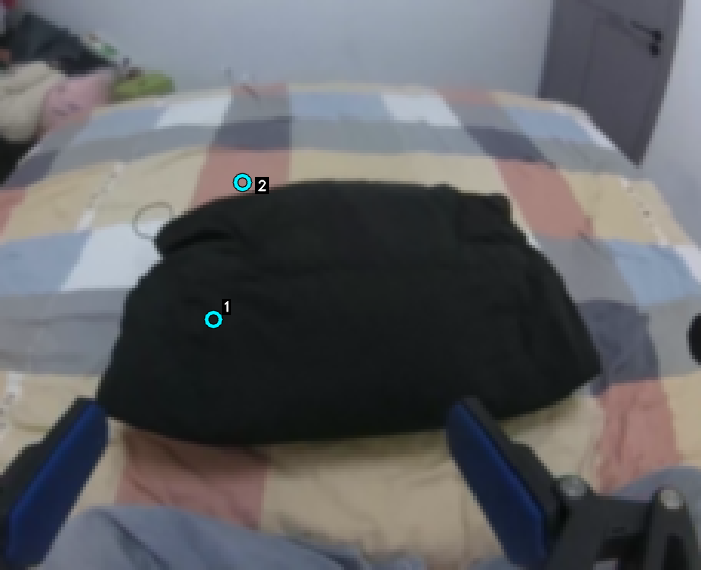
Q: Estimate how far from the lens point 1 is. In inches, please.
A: 14.7 inches
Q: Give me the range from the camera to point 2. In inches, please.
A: 30.0 inches
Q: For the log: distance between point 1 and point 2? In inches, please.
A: 18.1 inches
